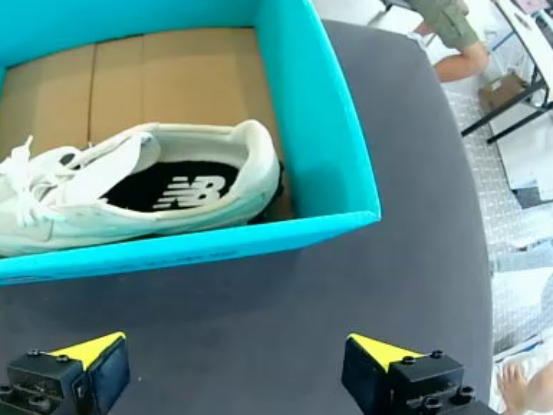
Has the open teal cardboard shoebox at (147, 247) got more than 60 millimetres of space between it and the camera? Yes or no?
Yes
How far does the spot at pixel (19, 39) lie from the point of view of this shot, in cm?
22.7 centimetres
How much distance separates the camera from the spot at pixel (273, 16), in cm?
28.5 centimetres
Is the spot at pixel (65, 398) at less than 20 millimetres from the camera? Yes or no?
No
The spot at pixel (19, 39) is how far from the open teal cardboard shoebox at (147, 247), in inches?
13.7 inches
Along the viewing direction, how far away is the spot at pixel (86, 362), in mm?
68 millimetres
